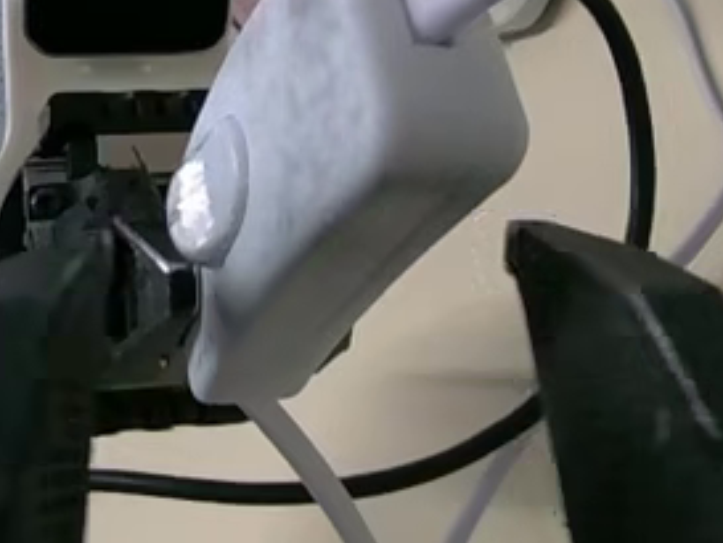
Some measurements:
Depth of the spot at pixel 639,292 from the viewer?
8.0 centimetres
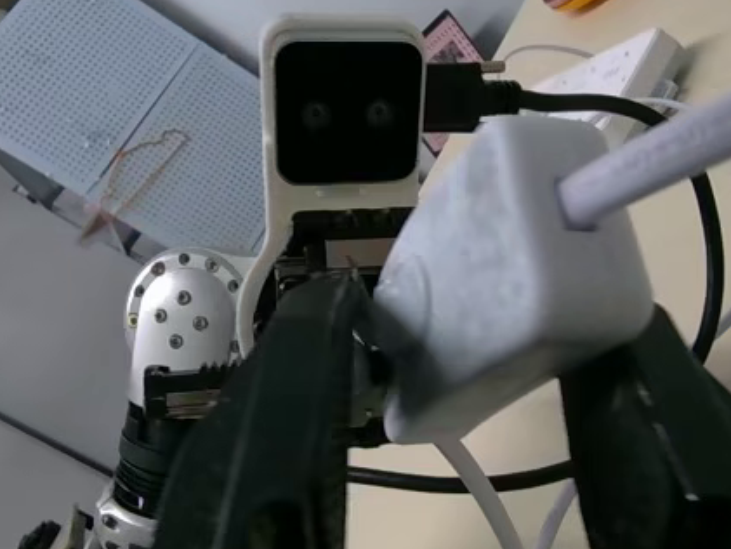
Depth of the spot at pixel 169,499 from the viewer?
6.2 centimetres
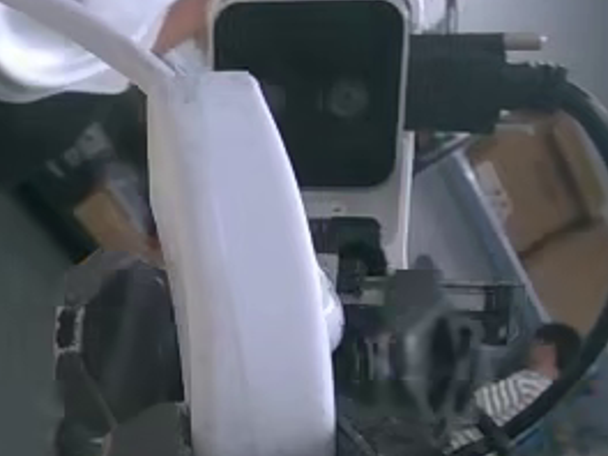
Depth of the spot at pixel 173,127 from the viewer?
10.0 centimetres
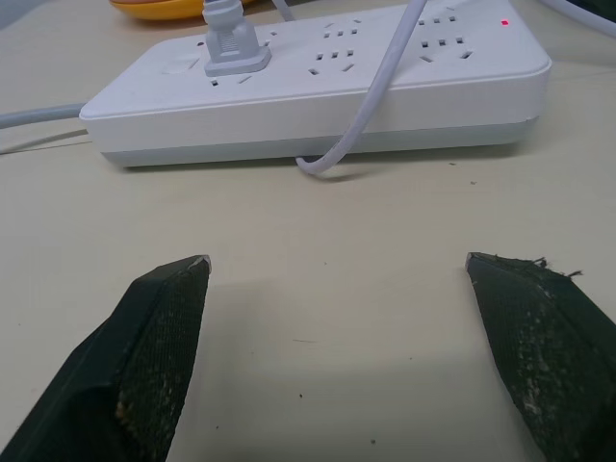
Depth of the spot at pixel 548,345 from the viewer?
6.7 centimetres
